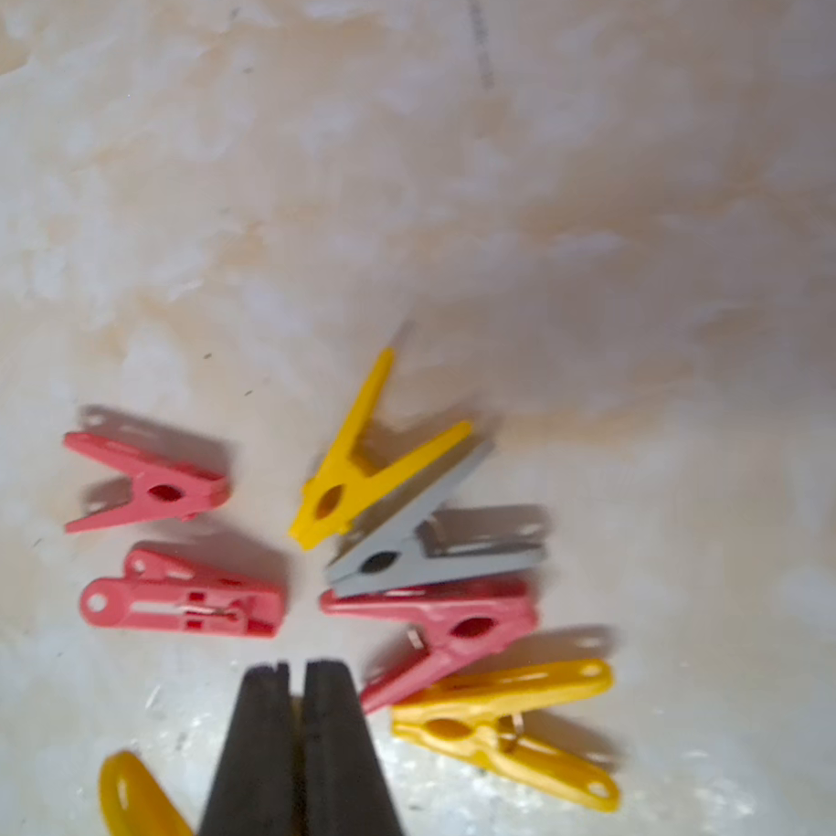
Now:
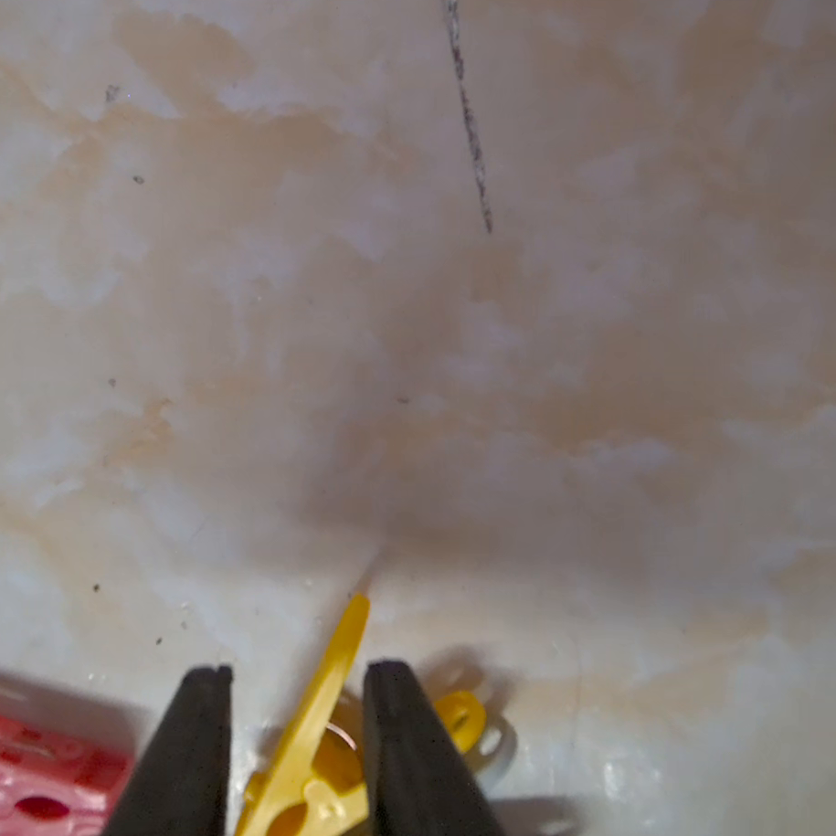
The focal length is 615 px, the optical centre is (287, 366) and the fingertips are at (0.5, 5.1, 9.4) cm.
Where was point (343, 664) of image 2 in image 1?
[373, 397]
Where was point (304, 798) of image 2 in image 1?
[342, 481]
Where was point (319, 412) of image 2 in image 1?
[365, 224]
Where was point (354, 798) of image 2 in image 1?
[376, 479]
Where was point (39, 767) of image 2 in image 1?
[165, 466]
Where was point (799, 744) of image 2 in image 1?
[720, 462]
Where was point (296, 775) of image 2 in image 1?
[337, 465]
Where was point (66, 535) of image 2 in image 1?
[189, 320]
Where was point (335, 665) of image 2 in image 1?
[367, 395]
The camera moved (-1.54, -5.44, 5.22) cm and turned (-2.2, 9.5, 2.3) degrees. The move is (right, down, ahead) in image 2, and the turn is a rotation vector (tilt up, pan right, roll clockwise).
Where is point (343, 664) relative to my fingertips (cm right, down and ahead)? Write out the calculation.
Match in image 1: (373, 397)
Lens distortion: small
Corrected for the turn = (373, 397) rotated by (2.2, -9.5, -2.3) degrees = (271, 372)
Disparity in y = 372 - 664 = -292 px
Pixels from centre = 372 - 366 = 6 px
Depth = (focal length * move down - pixels from centre * move ahead) / disparity = (615 * (-5.44) - 6 * 5.22) / (-292) = (-3345.6 - 31.32) / (-292) = -3376.92 / (-292) = 11.6 cm
Right of the camera ~ 1.1 cm
Down from the camera ~ 5.3 cm
From the fingertips = (right, down, depth) - fingertips = (1.1, 5.3, 11.6) - (0.5, 5.1, 9.4) = (0.6, 0.2, 2.2) cm
Is that point where the fingertips would close? no
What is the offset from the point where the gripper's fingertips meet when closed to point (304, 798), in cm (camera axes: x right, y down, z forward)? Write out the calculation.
Match in image 1: (342, 481)
Lens distortion: small
Corrected for the turn = (342, 481) rotated by (2.2, -9.5, -2.3) degrees = (244, 456)
Disparity in y = 456 - 798 = -342 px
Pixels from centre = 456 - 366 = 90 px
Depth = (focal length * move down - pixels from centre * move ahead) / disparity = (615 * (-5.44) - 90 * 5.22) / (-342) = (-3345.6 - 469.8) / (-342) = -3815.4 / (-342) = 11.2 cm
Right of the camera ~ 0.3 cm
Down from the camera ~ 7.4 cm
From the fingertips = (right, down, depth) - fingertips = (0.3, 7.4, 11.2) - (0.5, 5.1, 9.4) = (-0.2, 2.3, 1.8) cm
Is that point where the fingertips would close? no
